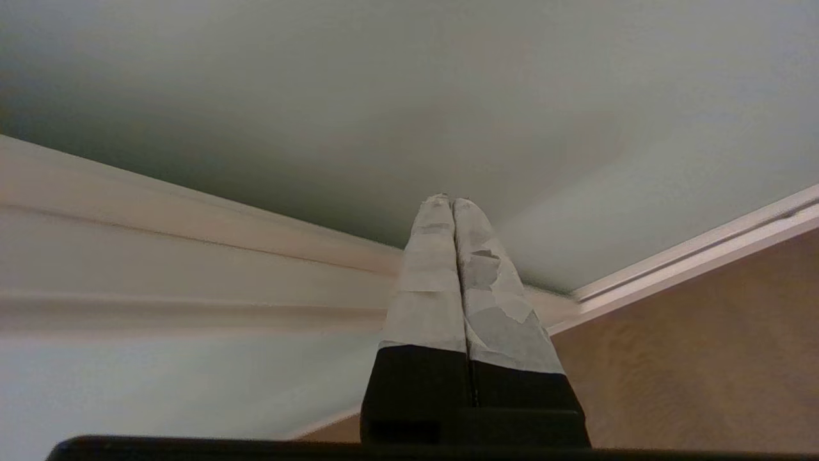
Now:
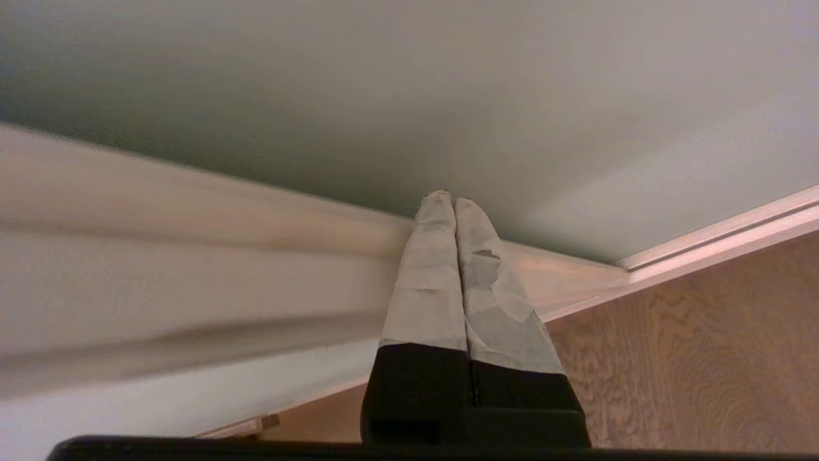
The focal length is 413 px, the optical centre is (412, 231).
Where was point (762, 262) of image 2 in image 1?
[692, 291]
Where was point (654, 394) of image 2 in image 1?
[609, 419]
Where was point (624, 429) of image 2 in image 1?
hidden
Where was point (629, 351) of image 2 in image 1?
[584, 379]
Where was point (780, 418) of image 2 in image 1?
[717, 434]
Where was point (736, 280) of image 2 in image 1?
[672, 309]
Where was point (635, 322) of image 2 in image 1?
[587, 350]
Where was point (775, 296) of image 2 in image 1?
[705, 321]
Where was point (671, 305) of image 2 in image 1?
[618, 333]
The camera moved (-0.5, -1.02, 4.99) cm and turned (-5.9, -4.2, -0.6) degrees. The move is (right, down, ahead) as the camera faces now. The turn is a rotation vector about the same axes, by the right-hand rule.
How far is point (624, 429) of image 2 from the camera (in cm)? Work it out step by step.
Match in image 1: hidden, so can't triangulate
Depth ≈ 72.0 cm
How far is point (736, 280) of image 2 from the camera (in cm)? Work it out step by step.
Match in image 1: (672, 309)
Lens distortion: small
Without the rotation = (672, 309) rotated by (5.9, 4.2, 0.6) degrees = (711, 271)
Shift in x = 711 − 736 = -25 px
Pixels from centre = 711 − 412 = 299 px
Depth = (focal length × move right − pixels from centre × move ahead) ÷ shift = (413 × (-0.5) − 299 × 4.99) ÷ (-25) = (-206.5 − 1492.01) ÷ (-25) = -1698.51 ÷ (-25) = 67.9 cm
